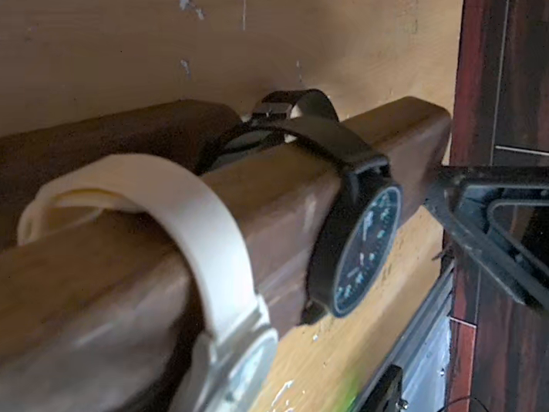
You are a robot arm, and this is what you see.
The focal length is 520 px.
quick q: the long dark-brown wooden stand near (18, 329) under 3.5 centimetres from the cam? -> No
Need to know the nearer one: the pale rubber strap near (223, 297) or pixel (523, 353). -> The pale rubber strap near (223, 297)
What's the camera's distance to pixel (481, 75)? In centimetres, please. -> 60.1 centimetres
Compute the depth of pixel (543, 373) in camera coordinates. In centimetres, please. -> 67.4 centimetres
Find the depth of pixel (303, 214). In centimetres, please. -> 12.3 centimetres
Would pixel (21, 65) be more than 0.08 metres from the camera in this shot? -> Yes
